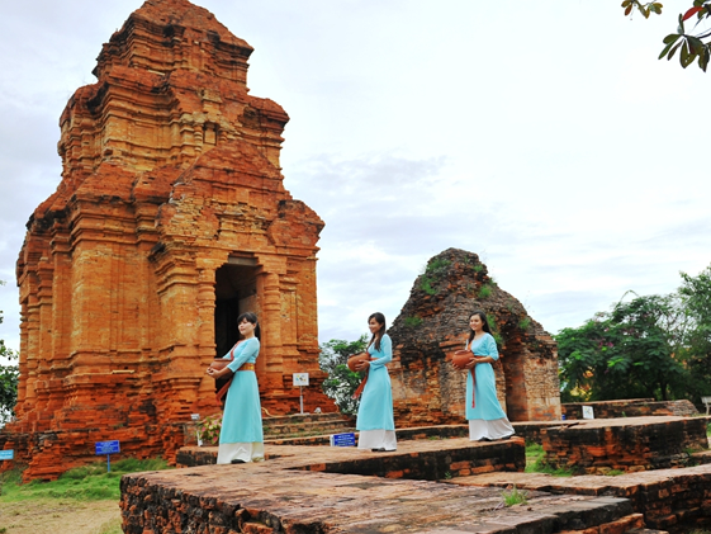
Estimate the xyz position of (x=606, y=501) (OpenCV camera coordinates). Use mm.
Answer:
(1153, 1077, 2896)

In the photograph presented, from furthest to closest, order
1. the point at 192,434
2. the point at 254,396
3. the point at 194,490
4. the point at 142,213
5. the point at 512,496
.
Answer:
the point at 142,213 → the point at 192,434 → the point at 254,396 → the point at 194,490 → the point at 512,496

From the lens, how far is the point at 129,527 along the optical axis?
524 centimetres

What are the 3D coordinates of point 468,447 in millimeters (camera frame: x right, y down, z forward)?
(1089, 1737, 6102)

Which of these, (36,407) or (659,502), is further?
(36,407)

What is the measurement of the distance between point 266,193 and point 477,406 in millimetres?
9003

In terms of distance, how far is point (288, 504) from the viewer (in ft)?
10.6

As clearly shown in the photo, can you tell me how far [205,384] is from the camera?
42.3 ft

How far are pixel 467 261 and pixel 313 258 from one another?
3.77 m

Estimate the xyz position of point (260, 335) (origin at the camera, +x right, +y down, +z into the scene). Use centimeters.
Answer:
(-210, 151, 1402)

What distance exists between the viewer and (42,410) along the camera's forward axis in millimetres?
13742

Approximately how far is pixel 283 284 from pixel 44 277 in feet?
20.4

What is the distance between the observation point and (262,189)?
14.7 m

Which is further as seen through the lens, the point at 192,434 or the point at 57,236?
the point at 57,236

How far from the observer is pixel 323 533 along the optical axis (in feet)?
8.90

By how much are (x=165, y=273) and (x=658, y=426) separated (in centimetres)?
1021

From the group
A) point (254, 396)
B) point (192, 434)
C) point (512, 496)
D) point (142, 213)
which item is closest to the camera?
point (512, 496)

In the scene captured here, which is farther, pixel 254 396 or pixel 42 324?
pixel 42 324

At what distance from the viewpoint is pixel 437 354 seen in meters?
13.6

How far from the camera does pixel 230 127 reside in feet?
53.6

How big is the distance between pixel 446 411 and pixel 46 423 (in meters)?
8.37

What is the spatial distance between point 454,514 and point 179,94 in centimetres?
1484

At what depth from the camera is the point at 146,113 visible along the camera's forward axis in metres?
16.0
